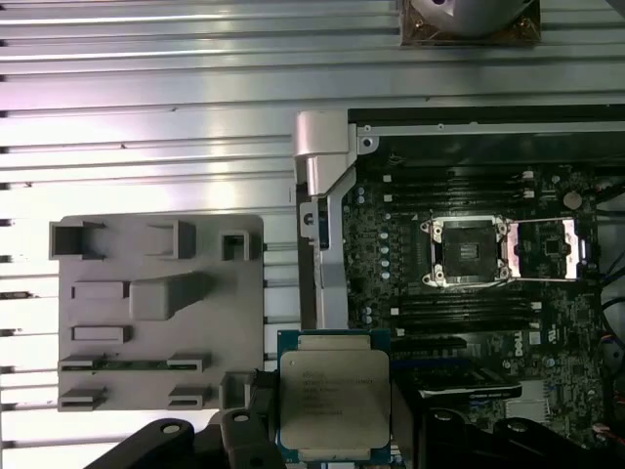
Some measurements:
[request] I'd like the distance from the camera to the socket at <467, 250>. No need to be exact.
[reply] The depth is 16 inches.
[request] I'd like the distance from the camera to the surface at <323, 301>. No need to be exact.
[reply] The depth is 10 inches.
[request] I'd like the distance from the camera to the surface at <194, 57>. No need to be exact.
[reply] The depth is 17 inches.
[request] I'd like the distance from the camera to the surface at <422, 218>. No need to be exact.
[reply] The depth is 16 inches.
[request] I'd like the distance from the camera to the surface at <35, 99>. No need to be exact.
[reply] The depth is 17 inches.
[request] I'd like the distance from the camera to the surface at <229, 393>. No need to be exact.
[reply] The depth is 15 inches.
